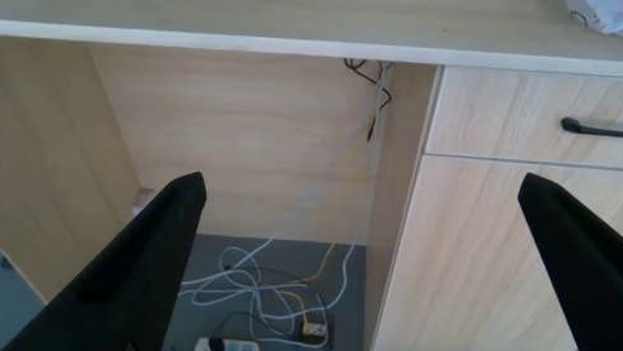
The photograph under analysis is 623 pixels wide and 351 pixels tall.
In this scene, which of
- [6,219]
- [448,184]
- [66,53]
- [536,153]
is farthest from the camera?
[66,53]

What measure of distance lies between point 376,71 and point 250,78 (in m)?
0.310

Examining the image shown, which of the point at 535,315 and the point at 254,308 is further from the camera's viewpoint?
the point at 254,308

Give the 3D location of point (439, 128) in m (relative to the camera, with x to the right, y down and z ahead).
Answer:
(0.165, -0.060, 0.530)

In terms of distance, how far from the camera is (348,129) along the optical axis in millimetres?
1119

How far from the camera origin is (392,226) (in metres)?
0.743

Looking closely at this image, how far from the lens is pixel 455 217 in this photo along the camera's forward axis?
2.081 feet

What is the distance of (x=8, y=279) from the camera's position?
95.5 centimetres

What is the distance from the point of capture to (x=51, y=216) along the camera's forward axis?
0.982 m

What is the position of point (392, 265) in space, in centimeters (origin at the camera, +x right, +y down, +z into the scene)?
(14.7, 16.3, 73.2)

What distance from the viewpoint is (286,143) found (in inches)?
46.21

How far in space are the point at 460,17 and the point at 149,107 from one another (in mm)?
865

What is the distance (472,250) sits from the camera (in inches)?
26.82

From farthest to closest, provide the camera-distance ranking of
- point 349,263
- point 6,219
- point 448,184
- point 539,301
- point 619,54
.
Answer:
point 349,263 > point 6,219 > point 539,301 > point 448,184 > point 619,54

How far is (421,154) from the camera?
56.2 cm

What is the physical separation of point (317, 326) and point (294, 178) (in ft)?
1.451

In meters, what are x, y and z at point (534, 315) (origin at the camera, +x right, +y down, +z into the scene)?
(0.448, 0.280, 0.794)

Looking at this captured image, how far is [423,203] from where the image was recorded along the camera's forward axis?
2.038 feet

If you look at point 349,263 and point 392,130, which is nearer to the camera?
point 392,130

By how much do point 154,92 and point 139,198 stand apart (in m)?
0.381

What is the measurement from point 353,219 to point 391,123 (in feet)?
1.584

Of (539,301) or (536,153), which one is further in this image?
(539,301)

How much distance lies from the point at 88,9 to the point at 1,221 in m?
0.555
